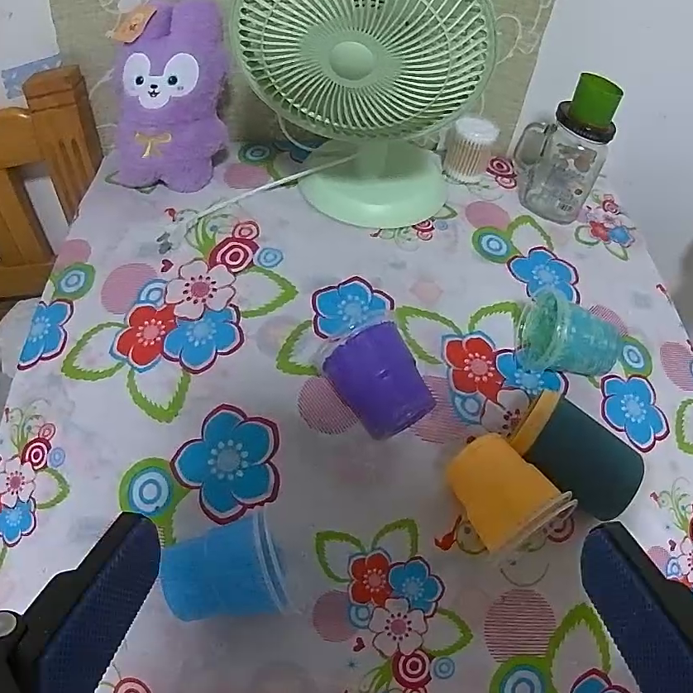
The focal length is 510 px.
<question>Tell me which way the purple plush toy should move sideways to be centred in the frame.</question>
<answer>Right</answer>
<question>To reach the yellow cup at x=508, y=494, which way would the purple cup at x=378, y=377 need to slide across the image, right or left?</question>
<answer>Right</answer>
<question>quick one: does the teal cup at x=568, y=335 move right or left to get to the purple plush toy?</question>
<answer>Left</answer>
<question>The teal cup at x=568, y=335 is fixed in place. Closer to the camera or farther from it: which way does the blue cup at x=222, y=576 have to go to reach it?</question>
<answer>Farther</answer>
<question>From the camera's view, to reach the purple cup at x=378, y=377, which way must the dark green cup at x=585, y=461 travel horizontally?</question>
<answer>Left</answer>
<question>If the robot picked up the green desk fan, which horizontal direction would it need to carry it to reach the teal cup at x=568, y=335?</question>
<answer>Right</answer>
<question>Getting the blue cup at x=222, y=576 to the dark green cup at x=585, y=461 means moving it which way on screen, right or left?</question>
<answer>Right</answer>
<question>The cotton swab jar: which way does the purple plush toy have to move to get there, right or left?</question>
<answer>Right</answer>
